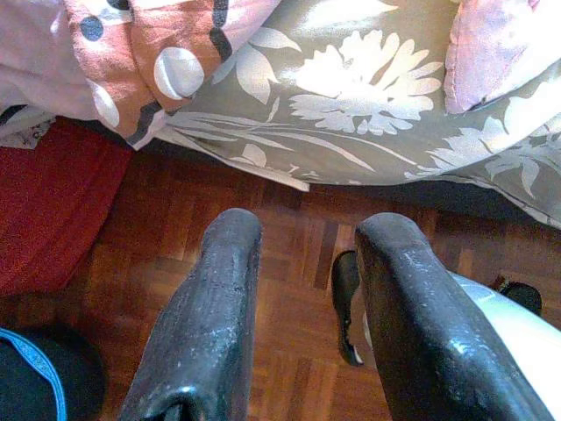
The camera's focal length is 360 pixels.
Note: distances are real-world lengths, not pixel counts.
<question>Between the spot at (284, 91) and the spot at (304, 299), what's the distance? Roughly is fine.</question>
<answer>roughly 46 centimetres</answer>
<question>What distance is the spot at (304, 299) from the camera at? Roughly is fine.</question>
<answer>Its depth is about 63 centimetres.</answer>
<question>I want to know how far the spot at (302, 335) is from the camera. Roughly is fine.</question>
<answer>Approximately 63 centimetres.</answer>
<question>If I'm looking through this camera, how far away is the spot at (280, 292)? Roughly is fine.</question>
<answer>The spot at (280, 292) sits about 64 centimetres away.</answer>
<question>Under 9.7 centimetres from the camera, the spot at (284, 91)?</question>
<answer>No</answer>
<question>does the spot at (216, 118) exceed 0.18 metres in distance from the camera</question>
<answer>Yes</answer>
